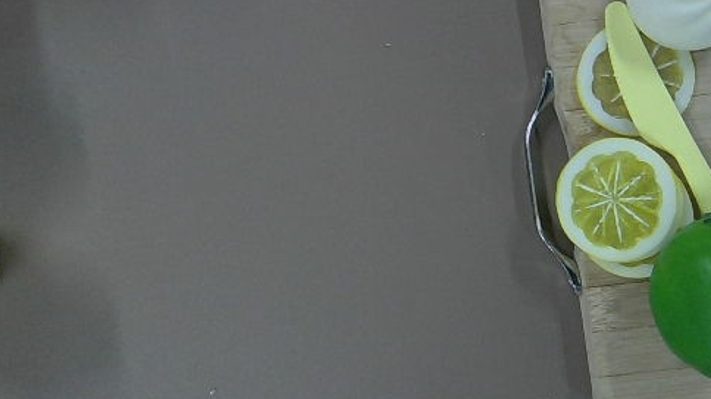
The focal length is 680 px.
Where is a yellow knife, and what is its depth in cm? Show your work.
Location: (654, 112)
Opposite edges: (647, 138), (682, 119)
Span in pixels = sqrt((682 - 647)**2 + (138 - 119)**2) = 40 px
Real span ~ 1.9 cm
Depth = focal length * real span / span in pixels = 680 * 1.9 / 40 = 32.3 cm
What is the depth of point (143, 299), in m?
0.36
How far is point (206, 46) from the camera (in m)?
0.37
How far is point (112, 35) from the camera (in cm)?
37.1
